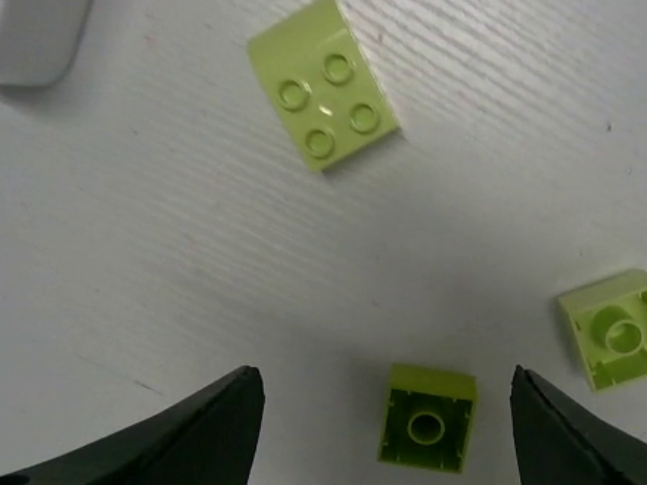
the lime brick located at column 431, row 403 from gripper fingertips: 6.1 centimeters.
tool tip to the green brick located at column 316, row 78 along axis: 8.5 centimeters.
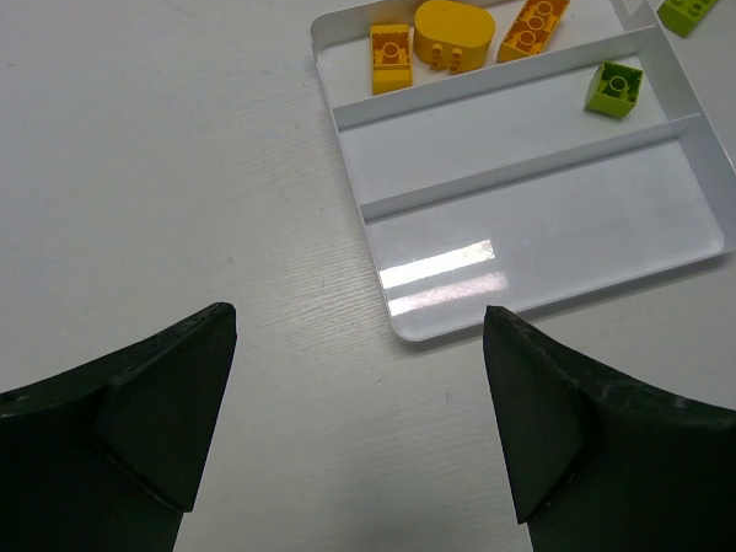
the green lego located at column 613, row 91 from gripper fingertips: 32.6 centimeters.
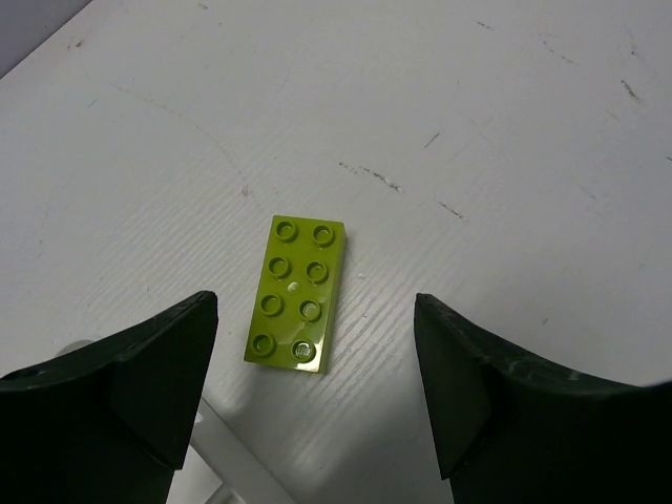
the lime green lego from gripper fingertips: 2.1 centimeters.
